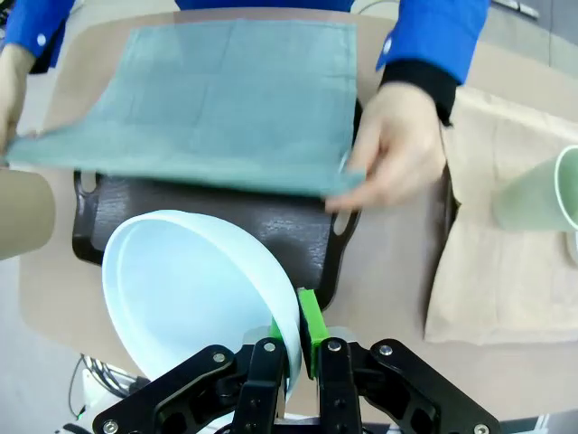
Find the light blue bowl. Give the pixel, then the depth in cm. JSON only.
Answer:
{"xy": [195, 289], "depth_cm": 16.5}

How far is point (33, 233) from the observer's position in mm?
193

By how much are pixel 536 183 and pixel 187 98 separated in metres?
0.444

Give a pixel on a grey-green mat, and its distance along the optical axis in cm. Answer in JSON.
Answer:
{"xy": [208, 99], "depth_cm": 41.0}

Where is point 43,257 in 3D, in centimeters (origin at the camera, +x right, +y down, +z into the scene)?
(-43.3, 5.8, 45.1)

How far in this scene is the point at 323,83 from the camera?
402 mm

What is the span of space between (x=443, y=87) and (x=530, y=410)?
50.2cm

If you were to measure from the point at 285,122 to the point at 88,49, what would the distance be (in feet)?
1.447

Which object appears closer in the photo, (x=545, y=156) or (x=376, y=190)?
(x=376, y=190)

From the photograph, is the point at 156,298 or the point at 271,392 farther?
the point at 156,298

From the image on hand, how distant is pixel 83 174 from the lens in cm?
42.9

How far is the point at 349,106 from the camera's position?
391 mm

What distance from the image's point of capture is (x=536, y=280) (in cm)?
37.6

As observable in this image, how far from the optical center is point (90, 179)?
0.435 m

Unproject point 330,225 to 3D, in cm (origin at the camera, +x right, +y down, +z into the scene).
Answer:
(4.7, 0.2, 41.4)

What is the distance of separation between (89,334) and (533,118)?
779 mm

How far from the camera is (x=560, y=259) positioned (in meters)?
0.375

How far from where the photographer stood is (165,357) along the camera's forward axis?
0.555 ft
